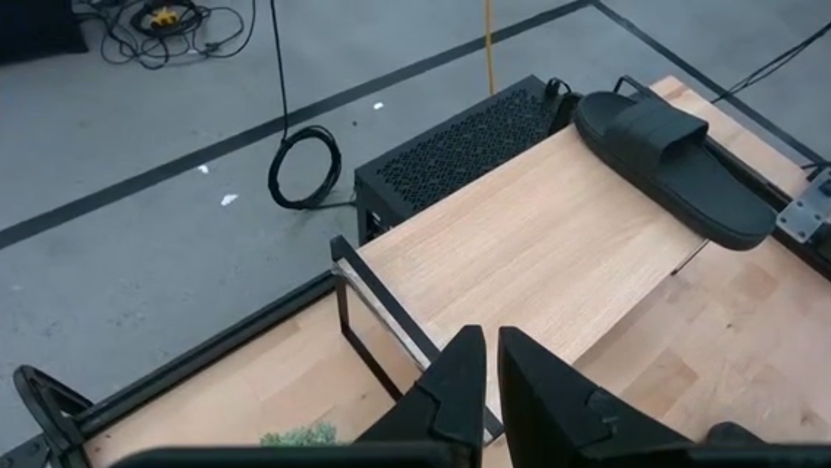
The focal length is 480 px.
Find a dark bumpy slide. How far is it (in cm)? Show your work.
Pixel: (642, 134)
Edge pixels: (592, 94), (770, 231)
Size in pixels = √((770 - 592)² + (231 - 94)²) = 225 px
Actual size ≈ 23.3 cm
Distance from the camera = focal length · actual size / size in pixels = 480 · 23.3 / 225 = 49.7 cm
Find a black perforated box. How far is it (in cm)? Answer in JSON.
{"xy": [463, 147], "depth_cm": 110.6}
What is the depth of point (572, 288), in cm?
43.4
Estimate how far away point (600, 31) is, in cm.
253.7
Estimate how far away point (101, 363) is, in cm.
131.1
